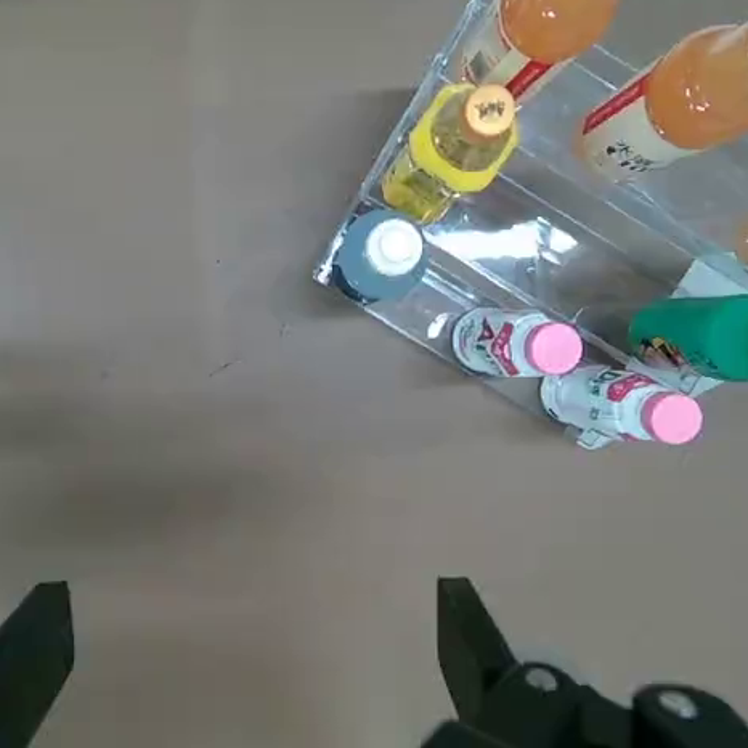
[request] Relative to the gripper, which way, right or left in the camera view, is the paler yellow bottle @ (461, 142)'s sideways misalignment?
[reply] Right
[request] Would pulling the orange bottle @ (718, 82) toward the paler yellow bottle @ (461, 142) mean dragging it to the right in the image?
[reply] No
[request] Which side of the orange bottle @ (718, 82) is its near side to the gripper, left or right, as the camera sees it?
[reply] Left
